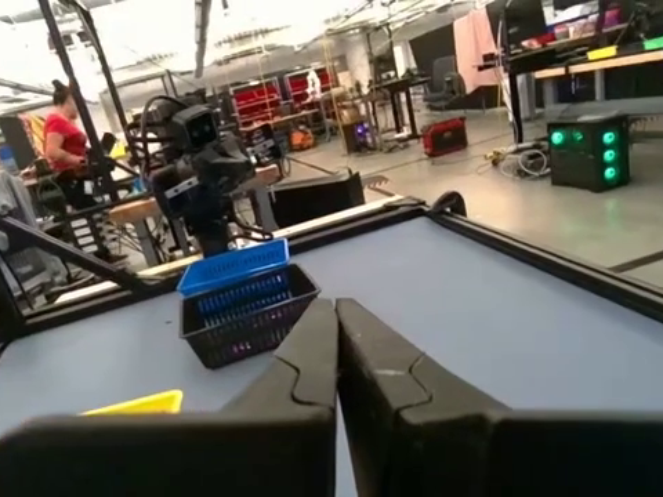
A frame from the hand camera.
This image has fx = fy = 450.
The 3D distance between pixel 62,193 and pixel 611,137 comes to 3.3 meters.
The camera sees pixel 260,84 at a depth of 4.9 meters.
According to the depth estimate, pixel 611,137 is 3.1 meters from the camera.
